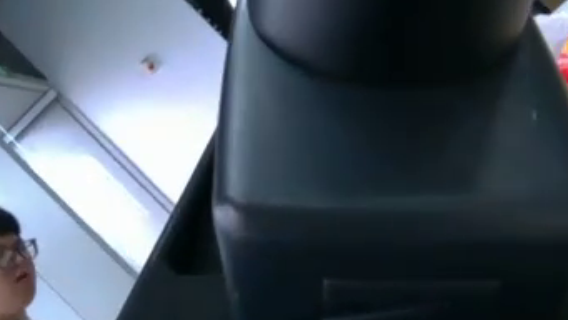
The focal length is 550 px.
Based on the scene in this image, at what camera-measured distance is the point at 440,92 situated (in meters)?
0.059

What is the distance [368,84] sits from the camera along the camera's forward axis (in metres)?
0.059

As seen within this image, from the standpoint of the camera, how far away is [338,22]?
56 mm

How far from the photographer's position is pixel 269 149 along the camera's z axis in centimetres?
5.6

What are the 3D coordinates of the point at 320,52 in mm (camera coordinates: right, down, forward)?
(4, -12, 59)

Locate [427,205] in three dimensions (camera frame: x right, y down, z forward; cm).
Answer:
(1.4, 0.4, 5.3)

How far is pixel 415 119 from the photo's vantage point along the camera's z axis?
0.057 metres

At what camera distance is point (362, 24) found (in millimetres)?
55

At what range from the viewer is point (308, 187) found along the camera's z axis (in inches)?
2.11

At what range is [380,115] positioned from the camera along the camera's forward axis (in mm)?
57

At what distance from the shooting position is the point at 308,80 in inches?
2.36

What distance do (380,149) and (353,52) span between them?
11 mm

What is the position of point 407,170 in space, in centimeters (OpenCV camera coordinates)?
(1.2, 0.1, 5.4)
